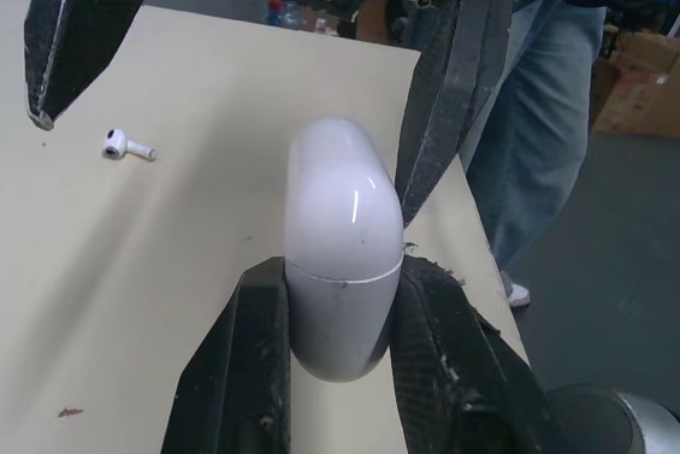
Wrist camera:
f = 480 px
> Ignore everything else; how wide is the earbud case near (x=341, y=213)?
2.0 centimeters
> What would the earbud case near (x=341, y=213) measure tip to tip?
5.0 centimeters
